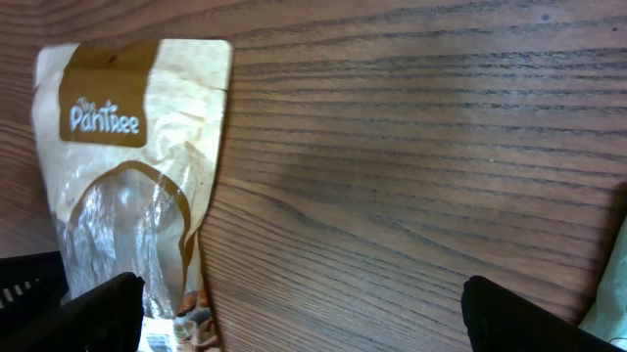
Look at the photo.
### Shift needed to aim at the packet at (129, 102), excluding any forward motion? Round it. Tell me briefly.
The move is 4 in to the left and 1 in up.

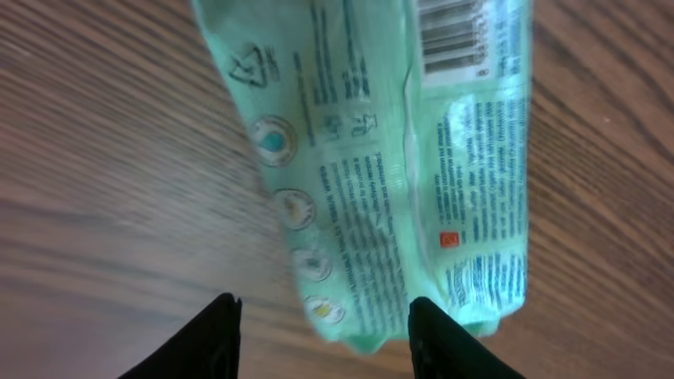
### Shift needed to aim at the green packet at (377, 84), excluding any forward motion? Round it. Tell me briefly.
The move is 0 in to the right and 2 in up.

